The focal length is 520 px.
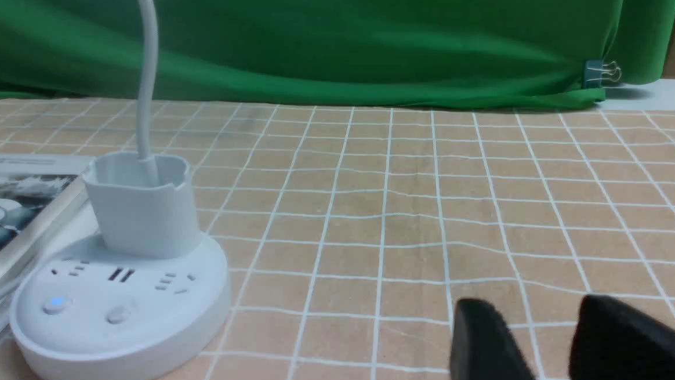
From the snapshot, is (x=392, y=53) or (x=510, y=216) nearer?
(x=510, y=216)

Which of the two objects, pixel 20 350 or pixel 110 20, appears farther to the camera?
pixel 110 20

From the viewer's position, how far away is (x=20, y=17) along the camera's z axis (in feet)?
2.228

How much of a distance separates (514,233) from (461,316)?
353 millimetres

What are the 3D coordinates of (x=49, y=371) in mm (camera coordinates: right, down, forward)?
(-164, 103, 301)

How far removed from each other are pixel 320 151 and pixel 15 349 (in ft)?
1.096

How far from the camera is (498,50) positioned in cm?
64.4

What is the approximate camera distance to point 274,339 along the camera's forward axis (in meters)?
0.336

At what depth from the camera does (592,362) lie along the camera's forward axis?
101mm

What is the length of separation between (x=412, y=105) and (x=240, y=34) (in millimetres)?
237

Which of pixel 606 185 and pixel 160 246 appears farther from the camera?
pixel 606 185

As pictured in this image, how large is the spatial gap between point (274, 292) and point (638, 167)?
38.6cm

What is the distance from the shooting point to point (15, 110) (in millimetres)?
680

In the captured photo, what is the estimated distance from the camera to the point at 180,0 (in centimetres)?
65.5

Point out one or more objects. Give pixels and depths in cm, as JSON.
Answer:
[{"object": "lit button", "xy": [55, 302], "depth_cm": 32.2}, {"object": "binder clip", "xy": [603, 71], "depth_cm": 64.0}]

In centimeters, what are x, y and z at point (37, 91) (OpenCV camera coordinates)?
(-41.4, -13.6, 73.6)

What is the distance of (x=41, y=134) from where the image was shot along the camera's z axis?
621mm

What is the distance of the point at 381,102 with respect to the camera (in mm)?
681
